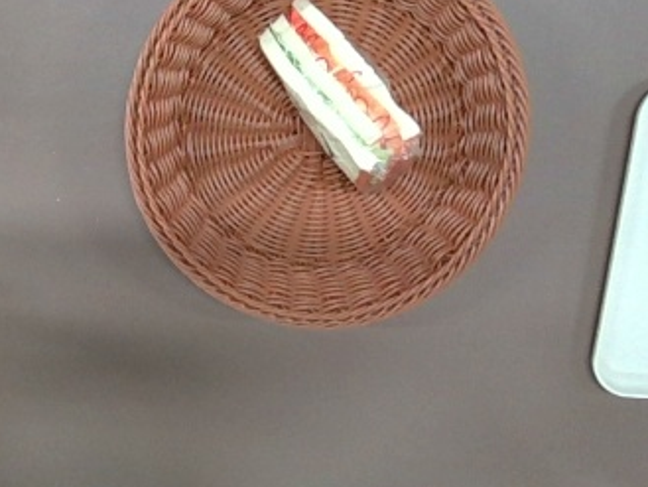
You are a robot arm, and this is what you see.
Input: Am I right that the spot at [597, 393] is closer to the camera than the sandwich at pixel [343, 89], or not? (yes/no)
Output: no
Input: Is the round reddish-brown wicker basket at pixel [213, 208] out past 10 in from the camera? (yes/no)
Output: yes
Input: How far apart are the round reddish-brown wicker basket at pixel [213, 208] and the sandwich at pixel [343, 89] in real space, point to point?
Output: 16.0 cm
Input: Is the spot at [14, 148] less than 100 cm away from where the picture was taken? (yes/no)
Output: yes
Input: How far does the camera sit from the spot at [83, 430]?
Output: 66.4 cm
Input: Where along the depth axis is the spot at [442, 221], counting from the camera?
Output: 61.4 cm
